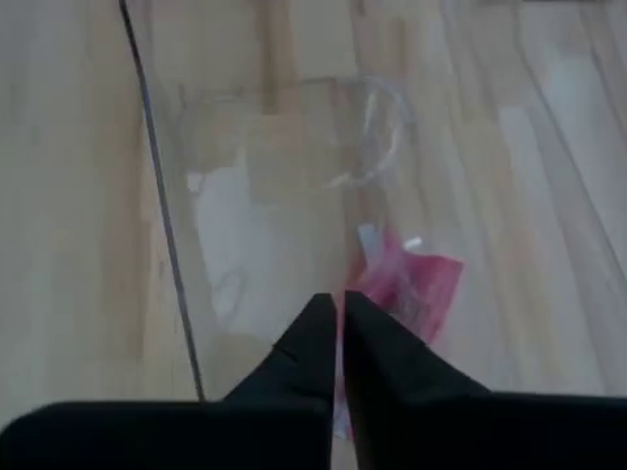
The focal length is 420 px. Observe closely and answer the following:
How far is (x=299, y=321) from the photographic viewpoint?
8.6cm

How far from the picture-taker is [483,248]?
26.1 centimetres

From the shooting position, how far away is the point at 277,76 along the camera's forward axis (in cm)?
26.6

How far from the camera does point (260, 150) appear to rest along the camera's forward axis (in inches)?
9.82

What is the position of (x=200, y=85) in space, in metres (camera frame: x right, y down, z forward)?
(-0.069, -0.090, 0.254)

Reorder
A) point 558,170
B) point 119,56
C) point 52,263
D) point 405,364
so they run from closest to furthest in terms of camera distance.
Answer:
point 405,364 < point 52,263 < point 119,56 < point 558,170

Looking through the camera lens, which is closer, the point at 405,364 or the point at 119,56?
the point at 405,364

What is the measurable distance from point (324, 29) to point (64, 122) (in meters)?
0.173

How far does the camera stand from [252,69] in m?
0.264

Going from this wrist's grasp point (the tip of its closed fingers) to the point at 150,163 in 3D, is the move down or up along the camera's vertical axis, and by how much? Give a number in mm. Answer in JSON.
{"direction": "up", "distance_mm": 59}

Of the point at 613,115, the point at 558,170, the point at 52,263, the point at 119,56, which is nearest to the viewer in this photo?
the point at 52,263

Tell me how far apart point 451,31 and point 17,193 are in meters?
0.294

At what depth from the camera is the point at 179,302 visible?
217 millimetres

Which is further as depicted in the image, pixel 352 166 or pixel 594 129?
pixel 594 129

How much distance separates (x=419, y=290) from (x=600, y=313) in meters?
0.115

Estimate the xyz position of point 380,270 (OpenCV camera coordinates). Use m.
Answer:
(0.037, 0.020, 0.243)

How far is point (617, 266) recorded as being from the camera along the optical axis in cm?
27.6

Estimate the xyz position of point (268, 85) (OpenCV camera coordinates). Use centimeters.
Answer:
(-2.8, -9.3, 26.3)

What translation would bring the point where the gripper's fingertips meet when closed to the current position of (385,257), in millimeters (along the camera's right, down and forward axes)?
(38, -6, 137)

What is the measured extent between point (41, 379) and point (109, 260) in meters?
0.064

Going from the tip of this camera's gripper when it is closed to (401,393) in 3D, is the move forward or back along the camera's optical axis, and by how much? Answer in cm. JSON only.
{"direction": "back", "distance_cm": 5.0}

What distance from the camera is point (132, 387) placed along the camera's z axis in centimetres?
20.1

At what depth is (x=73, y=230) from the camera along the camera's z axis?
0.708 ft

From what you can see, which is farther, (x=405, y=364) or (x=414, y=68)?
(x=414, y=68)

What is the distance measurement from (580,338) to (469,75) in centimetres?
18.1

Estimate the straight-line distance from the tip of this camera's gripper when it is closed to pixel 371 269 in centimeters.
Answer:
13.6

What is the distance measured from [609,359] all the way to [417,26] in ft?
0.797
